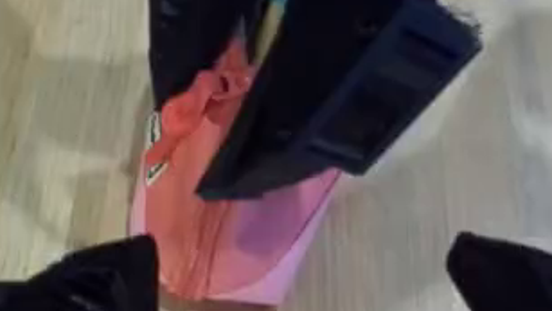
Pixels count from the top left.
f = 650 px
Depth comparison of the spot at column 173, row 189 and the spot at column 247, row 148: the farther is the spot at column 173, row 189.
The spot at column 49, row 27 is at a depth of 14.2 in.
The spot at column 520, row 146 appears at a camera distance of 16.3 in.
